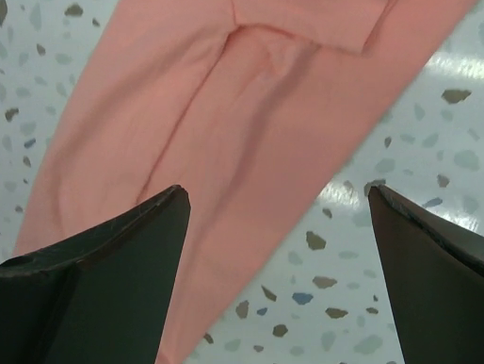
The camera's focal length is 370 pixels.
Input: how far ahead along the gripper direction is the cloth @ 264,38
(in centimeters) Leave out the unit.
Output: 17.4
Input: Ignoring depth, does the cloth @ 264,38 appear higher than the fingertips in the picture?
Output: yes
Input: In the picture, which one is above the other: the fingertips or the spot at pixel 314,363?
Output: the fingertips
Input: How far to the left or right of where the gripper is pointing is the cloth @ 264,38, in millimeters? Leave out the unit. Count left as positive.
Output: +12
